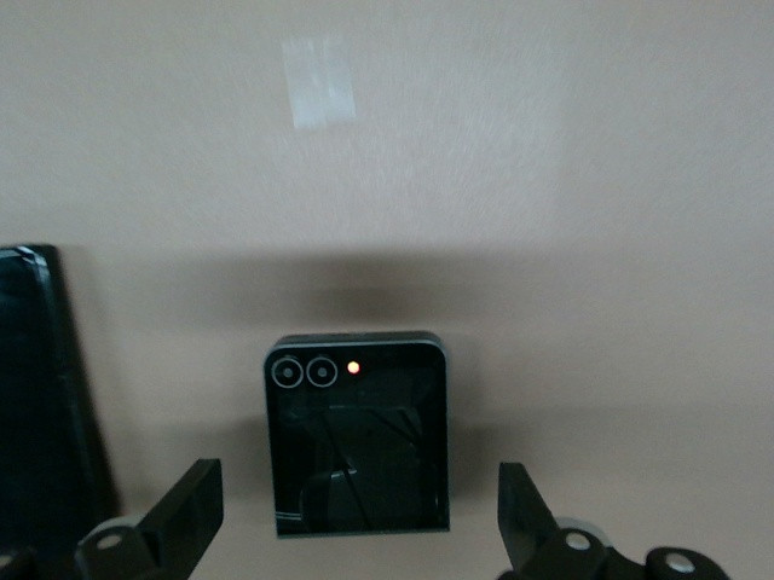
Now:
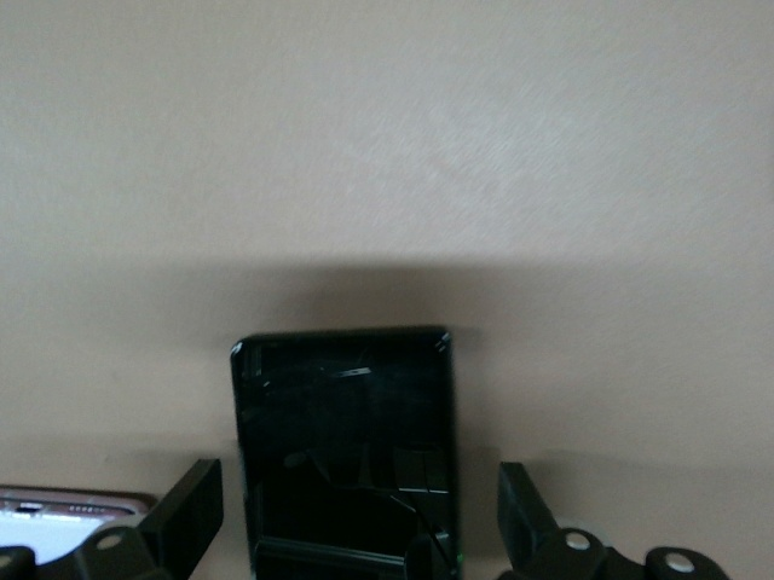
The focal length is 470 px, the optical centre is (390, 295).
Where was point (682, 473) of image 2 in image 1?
[261, 351]
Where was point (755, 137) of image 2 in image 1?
[270, 75]
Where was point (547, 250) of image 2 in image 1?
[124, 176]
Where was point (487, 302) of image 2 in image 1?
[84, 223]
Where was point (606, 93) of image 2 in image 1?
[149, 43]
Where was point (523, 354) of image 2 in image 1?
[120, 264]
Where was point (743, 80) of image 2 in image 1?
[253, 29]
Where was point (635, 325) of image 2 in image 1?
[204, 234]
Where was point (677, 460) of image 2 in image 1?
[256, 342]
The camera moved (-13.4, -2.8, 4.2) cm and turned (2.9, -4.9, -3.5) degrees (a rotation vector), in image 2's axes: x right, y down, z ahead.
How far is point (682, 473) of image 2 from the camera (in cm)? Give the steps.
Same point in image 1: (261, 351)
Lens distortion: small
Corrected for the turn = (261, 351) rotated by (-2.9, 4.9, 3.5) degrees = (299, 367)
Disparity in x = 299 − 682 = -383 px
Pixels from centre = 299 − 390 = -91 px
Depth = (focal length × move right − pixels from centre × move ahead) ÷ disparity = (470 × (-13.4) − (-91) × 4.2) ÷ (-383) = (-6298 − (-382.2)) ÷ (-383) = -5915.8 ÷ (-383) = 15.4 cm
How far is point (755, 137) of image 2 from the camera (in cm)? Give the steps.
Same point in image 1: (270, 75)
Lens distortion: small
Corrected for the turn = (270, 75) rotated by (-2.9, 4.9, 3.5) degrees = (326, 101)
Disparity in x = 326 − 755 = -429 px
Pixels from centre = 326 − 390 = -64 px
Depth = (focal length × move right − pixels from centre × move ahead) ÷ disparity = (470 × (-13.4) − (-64) × 4.2) ÷ (-429) = (-6298 − (-268.8)) ÷ (-429) = -6029.2 ÷ (-429) = 14.1 cm
